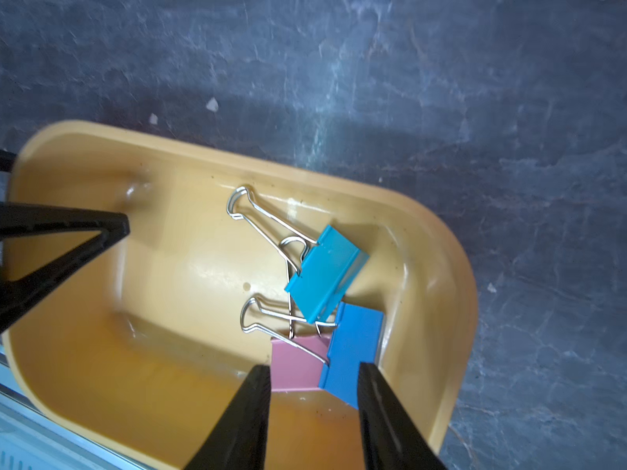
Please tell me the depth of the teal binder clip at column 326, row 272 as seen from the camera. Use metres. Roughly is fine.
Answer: 0.17
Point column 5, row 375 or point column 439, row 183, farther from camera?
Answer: point column 5, row 375
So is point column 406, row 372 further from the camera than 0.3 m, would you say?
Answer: No
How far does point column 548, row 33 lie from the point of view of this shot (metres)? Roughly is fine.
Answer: 0.15
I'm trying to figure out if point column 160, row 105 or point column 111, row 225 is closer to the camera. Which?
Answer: point column 111, row 225
